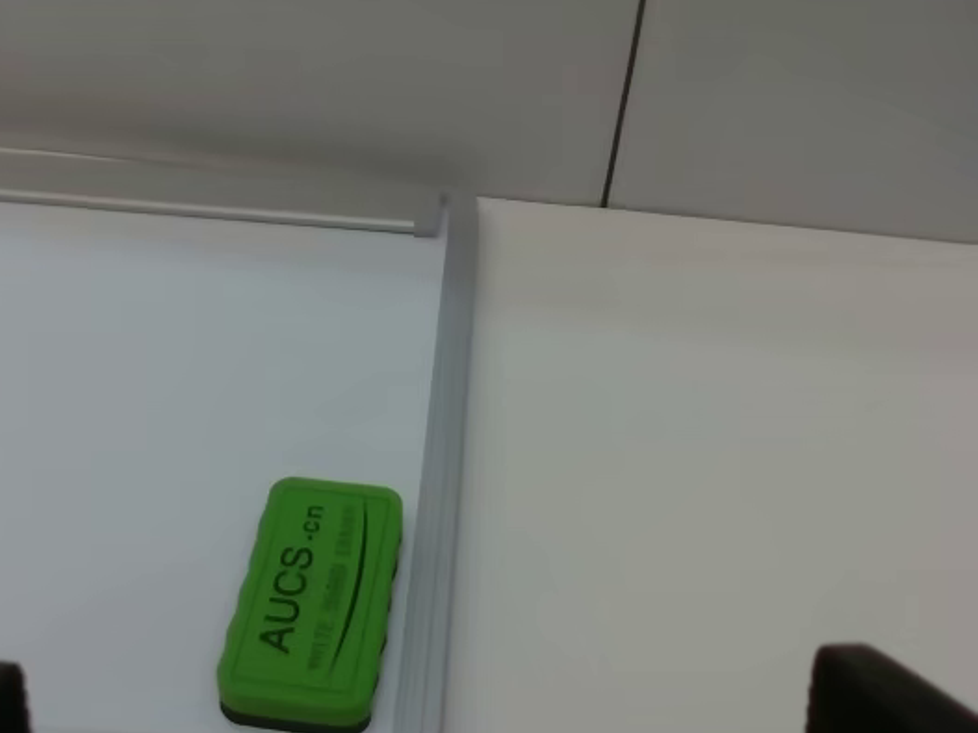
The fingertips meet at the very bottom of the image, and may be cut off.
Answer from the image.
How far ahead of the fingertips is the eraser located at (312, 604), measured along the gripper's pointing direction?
287 millimetres
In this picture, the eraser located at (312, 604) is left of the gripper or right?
left
